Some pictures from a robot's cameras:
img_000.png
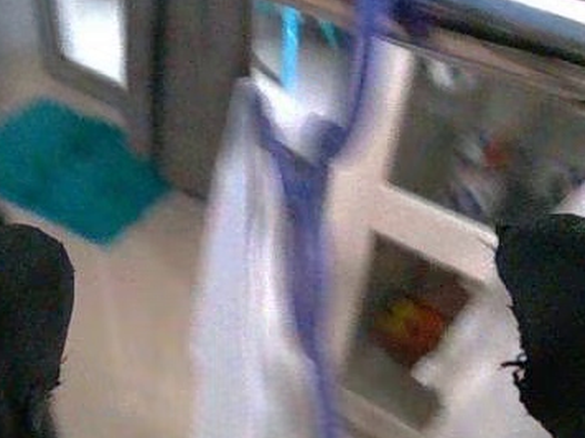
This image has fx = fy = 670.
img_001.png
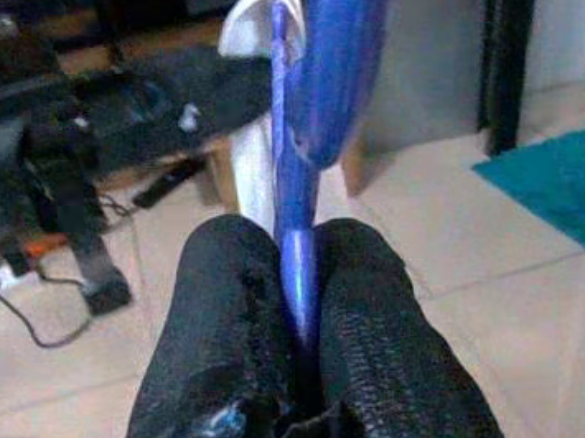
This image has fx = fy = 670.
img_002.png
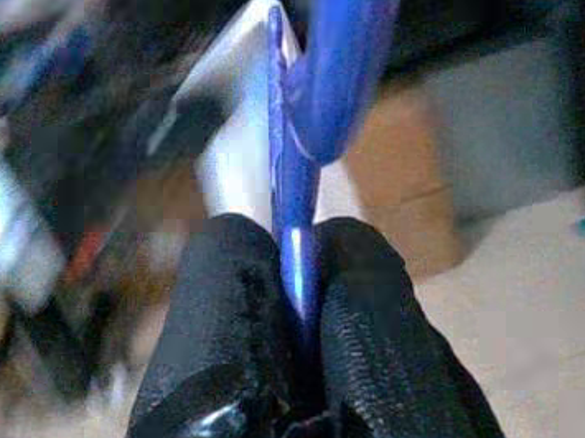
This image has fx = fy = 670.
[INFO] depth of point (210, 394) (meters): 0.061
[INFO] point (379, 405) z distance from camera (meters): 0.063
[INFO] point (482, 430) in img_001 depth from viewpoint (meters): 0.063
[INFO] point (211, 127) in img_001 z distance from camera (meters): 0.210
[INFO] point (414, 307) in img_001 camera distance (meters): 0.080
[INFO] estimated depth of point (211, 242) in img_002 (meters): 0.081
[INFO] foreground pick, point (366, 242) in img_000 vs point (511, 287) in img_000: point (511, 287) in img_000
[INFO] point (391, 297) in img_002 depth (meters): 0.074
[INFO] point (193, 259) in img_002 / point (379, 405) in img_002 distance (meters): 0.028
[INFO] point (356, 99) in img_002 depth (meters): 0.067
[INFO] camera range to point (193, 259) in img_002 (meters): 0.079
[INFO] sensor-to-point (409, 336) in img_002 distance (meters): 0.070
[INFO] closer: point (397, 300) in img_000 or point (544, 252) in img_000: point (544, 252) in img_000
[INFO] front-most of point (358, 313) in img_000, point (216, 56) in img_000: point (358, 313) in img_000
